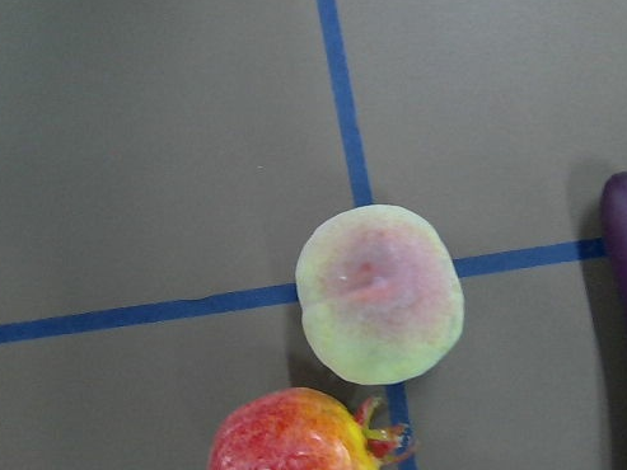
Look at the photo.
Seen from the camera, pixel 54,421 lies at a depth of 0.314m.
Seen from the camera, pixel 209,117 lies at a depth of 0.317m.
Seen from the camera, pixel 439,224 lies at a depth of 0.302m.
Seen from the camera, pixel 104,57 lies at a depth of 0.325m.
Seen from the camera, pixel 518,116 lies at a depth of 0.302m.
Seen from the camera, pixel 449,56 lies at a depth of 0.308m.
